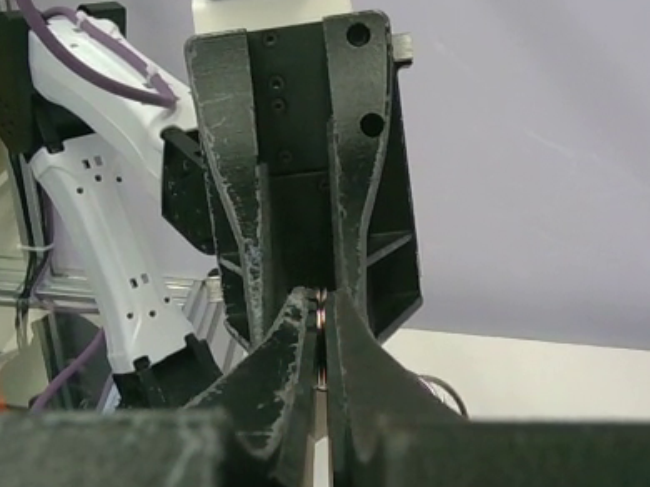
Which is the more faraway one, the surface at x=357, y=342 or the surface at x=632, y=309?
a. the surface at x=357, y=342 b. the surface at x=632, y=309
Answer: b
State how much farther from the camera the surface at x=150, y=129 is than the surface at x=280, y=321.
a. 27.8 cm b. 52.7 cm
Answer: a
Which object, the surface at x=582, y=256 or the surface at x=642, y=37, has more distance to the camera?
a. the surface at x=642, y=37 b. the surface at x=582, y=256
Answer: b
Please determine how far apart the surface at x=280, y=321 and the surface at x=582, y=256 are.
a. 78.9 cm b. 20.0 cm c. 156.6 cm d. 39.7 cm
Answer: a
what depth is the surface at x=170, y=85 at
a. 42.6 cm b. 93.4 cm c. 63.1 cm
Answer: a
